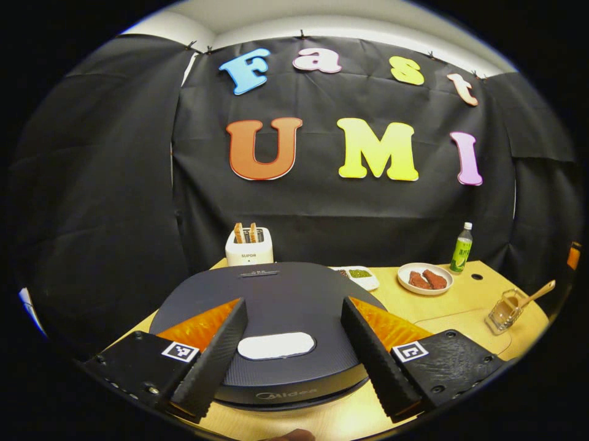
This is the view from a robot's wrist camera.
Q: For this image, determine the depth of point column 397, row 347. Use a full sentence.
A: The range from the camera to point column 397, row 347 is 2.6 inches.
Q: How far back from the lens is the small divided dish at column 360, row 274? Use a full sentence.
A: Looking through the camera, the small divided dish at column 360, row 274 is about 23.1 inches away.
Q: From point column 397, row 347, how far is the toaster at column 248, row 246? Use a full sentence.
A: Point column 397, row 347 and the toaster at column 248, row 246 sit about 16.9 inches from each other.
Q: In terms of distance from the camera, does point column 415, row 219 exceed the green bottle at column 461, row 247? Return a boolean.
A: true
Q: What is the depth value of point column 396, row 214? Use a full sentence.
A: The distance from the camera to point column 396, row 214 is 28.8 inches.
